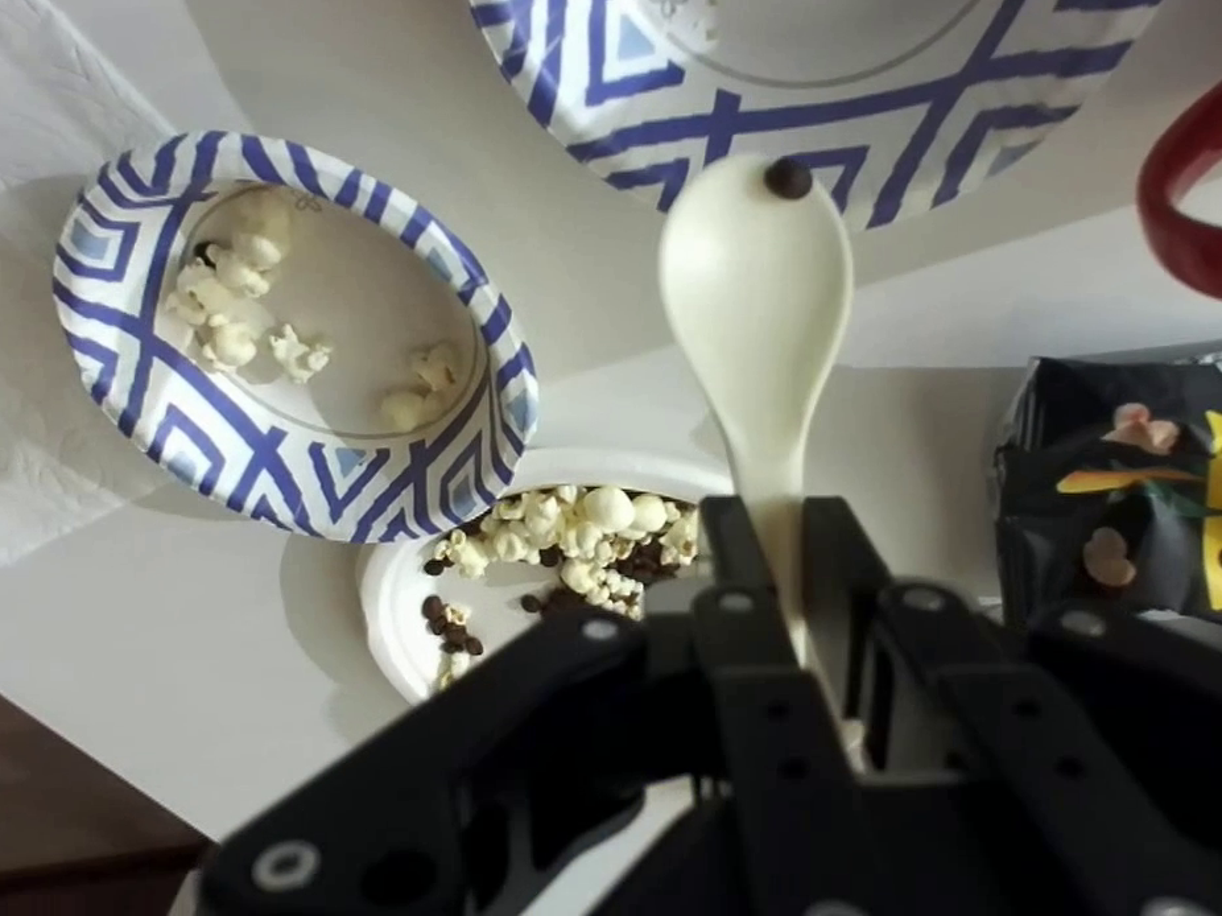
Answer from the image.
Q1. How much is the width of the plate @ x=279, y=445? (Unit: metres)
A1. It's about 0.146 metres across.

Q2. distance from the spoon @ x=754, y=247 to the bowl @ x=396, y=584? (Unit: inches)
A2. Roughly 10.6 inches in a straight line.

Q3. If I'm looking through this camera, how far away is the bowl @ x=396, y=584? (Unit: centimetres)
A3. About 39.9 centimetres.

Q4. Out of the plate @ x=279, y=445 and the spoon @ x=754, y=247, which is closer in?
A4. The spoon, I think.

